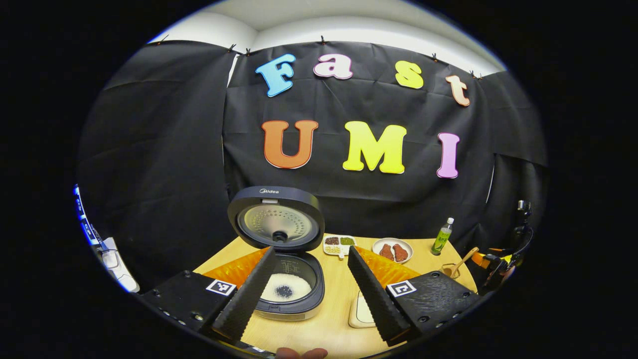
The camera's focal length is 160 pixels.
depth reading for the surface at (x=314, y=107) ... 30.6 in
sensor-to-rice cooker at (x=286, y=289) distance ... 13.4 in
closest to lens, the surface at (x=233, y=280) or the surface at (x=429, y=209) ... the surface at (x=233, y=280)
the surface at (x=359, y=70) z distance from camera ... 26.4 in
the surface at (x=239, y=73) range from camera ... 30.1 in
